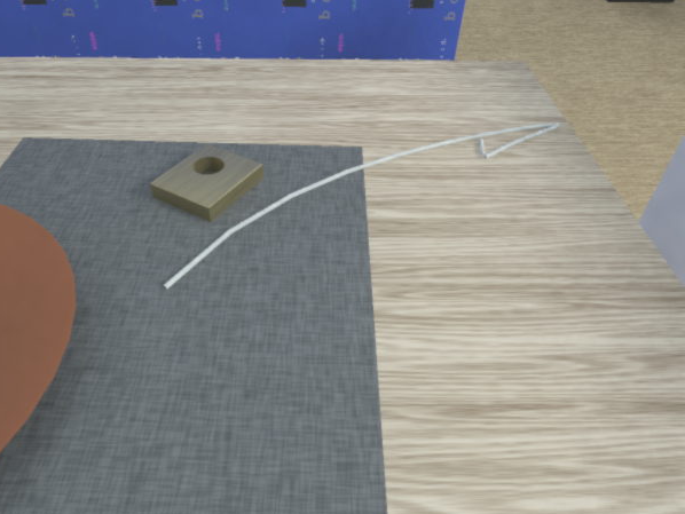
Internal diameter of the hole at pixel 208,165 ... 2.3 cm
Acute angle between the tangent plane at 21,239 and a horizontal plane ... 18°
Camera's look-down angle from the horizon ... 43°
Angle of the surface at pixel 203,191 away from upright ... 90°
